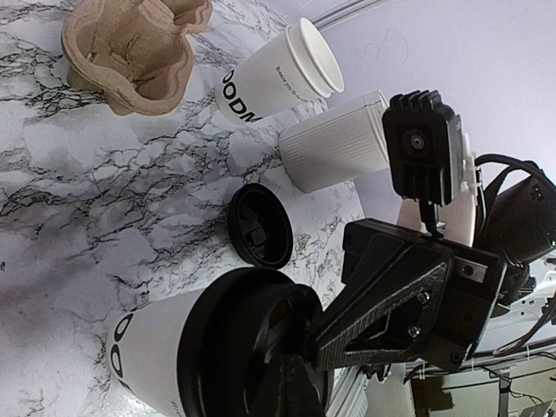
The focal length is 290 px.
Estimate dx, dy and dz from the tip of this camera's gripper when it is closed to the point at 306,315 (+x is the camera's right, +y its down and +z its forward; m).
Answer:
(0.009, -0.008, 0.031)

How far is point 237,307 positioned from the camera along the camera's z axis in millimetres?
101

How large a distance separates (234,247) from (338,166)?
0.603 ft

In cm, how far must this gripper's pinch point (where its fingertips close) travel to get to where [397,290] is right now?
6.0

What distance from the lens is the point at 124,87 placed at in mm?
153

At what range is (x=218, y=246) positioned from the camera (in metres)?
0.26

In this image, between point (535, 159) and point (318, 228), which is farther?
point (535, 159)

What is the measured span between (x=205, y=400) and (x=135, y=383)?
6.0 cm

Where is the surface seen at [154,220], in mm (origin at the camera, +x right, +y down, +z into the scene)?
(-98, 4, 208)

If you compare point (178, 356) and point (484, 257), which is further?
point (484, 257)

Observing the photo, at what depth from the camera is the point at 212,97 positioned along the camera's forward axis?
30.4 cm

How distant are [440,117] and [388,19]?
720 millimetres

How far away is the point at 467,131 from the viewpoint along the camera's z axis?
1.911 feet

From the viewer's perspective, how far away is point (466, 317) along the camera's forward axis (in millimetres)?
134

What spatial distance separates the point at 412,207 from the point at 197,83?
0.822 feet

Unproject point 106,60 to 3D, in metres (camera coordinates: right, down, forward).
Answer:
(-0.144, -0.126, 0.187)

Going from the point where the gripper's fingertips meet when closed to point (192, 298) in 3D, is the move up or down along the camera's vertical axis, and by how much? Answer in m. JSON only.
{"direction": "up", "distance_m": 0.018}

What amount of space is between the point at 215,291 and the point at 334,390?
0.36m

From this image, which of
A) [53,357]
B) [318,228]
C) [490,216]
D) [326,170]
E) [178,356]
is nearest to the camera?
[178,356]

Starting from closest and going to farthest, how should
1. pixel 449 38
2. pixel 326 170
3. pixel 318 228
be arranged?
pixel 326 170, pixel 318 228, pixel 449 38

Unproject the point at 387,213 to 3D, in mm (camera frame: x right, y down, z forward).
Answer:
(253, -3, 686)

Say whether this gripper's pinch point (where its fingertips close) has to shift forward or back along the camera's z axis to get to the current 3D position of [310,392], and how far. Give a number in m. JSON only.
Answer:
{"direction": "back", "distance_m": 0.024}

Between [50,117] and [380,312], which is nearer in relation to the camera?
[380,312]

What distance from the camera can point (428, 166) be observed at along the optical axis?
126 mm

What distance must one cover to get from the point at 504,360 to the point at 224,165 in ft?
2.71

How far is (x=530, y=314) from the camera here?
1.074 ft

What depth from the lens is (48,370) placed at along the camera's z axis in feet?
0.37
